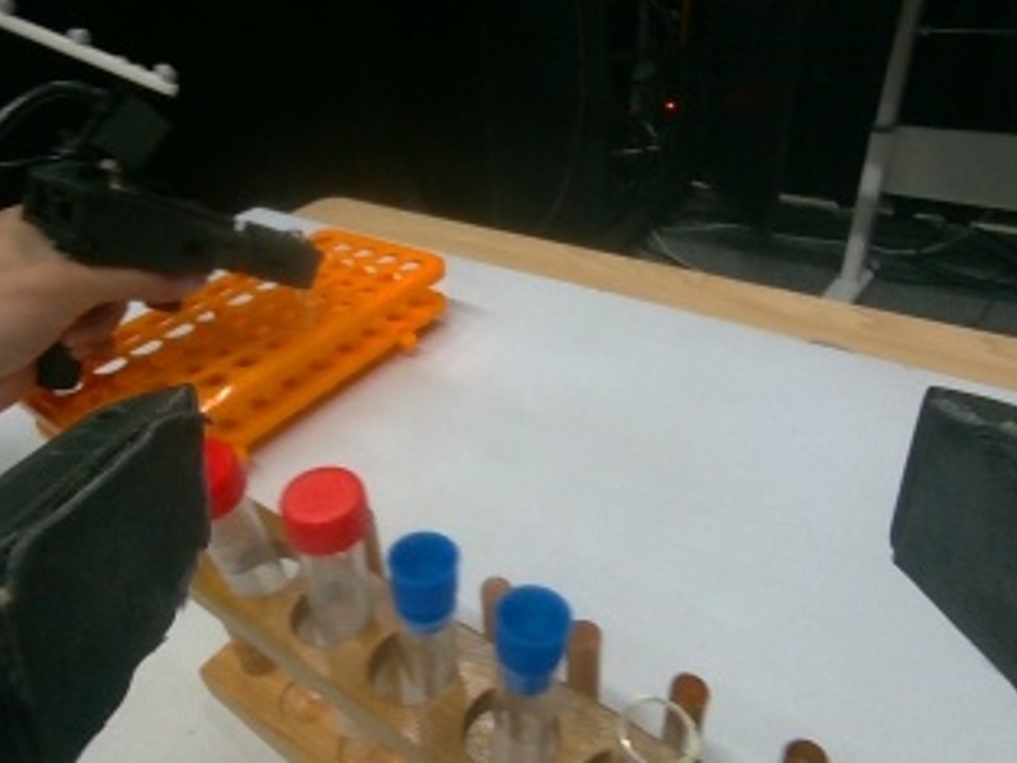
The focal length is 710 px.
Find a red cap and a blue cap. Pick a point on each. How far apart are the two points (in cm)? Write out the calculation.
Red cap: at (326, 495), depth ≈ 16.9 cm
Blue cap: at (531, 608), depth ≈ 15.0 cm
Gap across the image ≈ 5.2 cm
Depth gap = 16.9 - 15.0 = 1.9 cm
Distance = sqrt(gap across the image^2 + depth gap^2) = sqrt(5.2^2 + 1.9^2) = 5.5 cm
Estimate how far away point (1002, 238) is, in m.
1.791
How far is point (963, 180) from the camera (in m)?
1.446
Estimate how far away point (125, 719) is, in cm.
26.7
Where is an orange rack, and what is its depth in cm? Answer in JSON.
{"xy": [264, 342], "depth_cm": 40.5}
